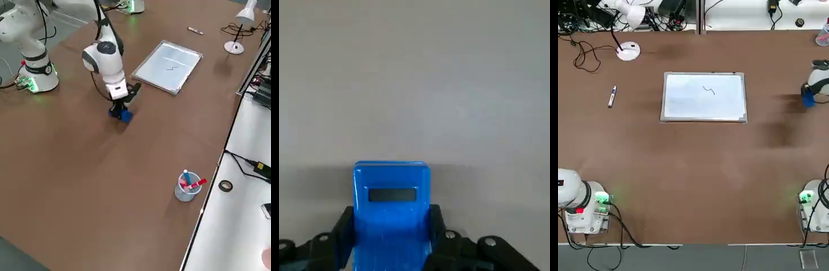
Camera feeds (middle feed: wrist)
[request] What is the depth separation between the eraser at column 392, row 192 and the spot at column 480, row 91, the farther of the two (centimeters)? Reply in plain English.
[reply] Subtracting the depth of the eraser at column 392, row 192 from that of the spot at column 480, row 91 gives 6.9 cm.
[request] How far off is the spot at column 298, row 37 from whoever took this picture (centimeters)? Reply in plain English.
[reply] Measured from the camera, the spot at column 298, row 37 is 21.8 cm away.
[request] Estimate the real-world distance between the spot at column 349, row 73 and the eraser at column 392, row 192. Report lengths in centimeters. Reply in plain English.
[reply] The direct distance between the spot at column 349, row 73 and the eraser at column 392, row 192 works out to 13.3 cm.
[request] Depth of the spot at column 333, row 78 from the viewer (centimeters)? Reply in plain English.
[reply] The spot at column 333, row 78 is at a depth of 21.4 cm.
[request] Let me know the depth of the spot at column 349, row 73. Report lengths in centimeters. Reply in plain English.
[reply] The distance from the camera to the spot at column 349, row 73 is 21.4 cm.
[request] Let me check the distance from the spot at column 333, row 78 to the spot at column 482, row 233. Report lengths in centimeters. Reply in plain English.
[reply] The distance of the spot at column 333, row 78 from the spot at column 482, row 233 is about 20.5 cm.
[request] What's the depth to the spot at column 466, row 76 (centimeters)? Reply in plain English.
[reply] Measured from the camera, the spot at column 466, row 76 is 21.0 cm away.
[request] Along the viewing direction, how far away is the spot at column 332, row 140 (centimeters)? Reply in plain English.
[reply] The scene depth at the spot at column 332, row 140 is 21.1 cm.
